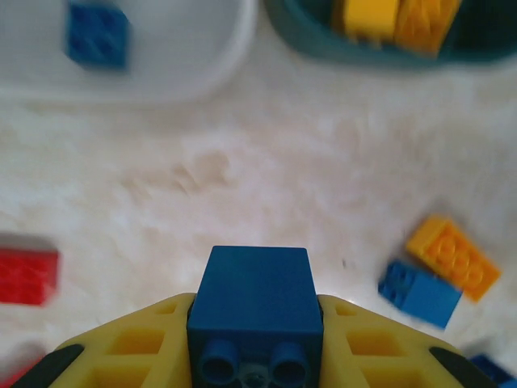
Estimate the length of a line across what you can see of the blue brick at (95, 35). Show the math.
Real size: about 3.4 cm
Edges: (67, 33), (128, 38)
Size in pixels = sqrt((128 - 67)^2 + (38 - 33)^2) = 61 px
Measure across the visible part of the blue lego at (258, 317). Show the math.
Real size: about 3.1 cm
Edges: (189, 317), (321, 317)
Size in pixels = 321 - 189 = 132 px
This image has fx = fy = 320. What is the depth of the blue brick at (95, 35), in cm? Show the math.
Distance from the camera = focal length * real size / size in pixels = 320 * 3.4 / 61 = 17.8 cm
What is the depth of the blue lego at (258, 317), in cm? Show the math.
Distance from the camera = focal length * real size / size in pixels = 320 * 3.1 / 132 = 7.5 cm
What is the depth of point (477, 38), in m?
0.212
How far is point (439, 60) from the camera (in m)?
0.166
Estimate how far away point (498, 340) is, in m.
0.266
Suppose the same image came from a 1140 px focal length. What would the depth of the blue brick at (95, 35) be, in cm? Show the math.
Distance from the camera = focal length * real size / size in pixels = 1140 * 3.4 / 61 = 63.5 cm
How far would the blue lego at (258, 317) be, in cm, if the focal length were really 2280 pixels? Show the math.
Distance from the camera = focal length * real size / size in pixels = 2280 * 3.1 / 132 = 53.5 cm
